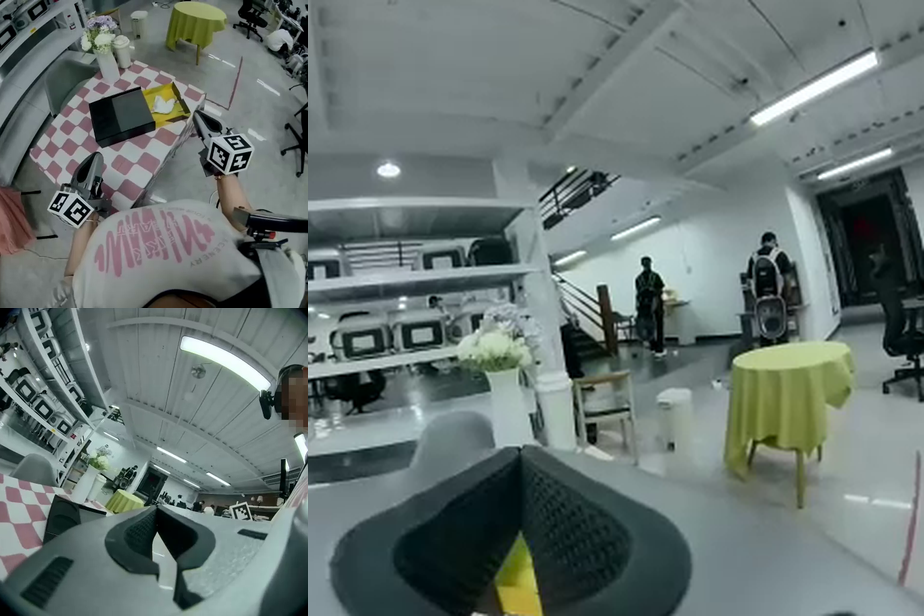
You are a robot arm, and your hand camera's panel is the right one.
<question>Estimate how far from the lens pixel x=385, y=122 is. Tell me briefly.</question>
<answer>Looks like 1.63 m.</answer>
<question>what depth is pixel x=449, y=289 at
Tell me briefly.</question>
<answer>Maybe 1.81 m.</answer>
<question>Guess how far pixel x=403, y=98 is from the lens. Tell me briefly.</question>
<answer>Somewhere near 1.56 m.</answer>
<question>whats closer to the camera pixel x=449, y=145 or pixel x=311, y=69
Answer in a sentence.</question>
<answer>Pixel x=311, y=69 is closer.</answer>
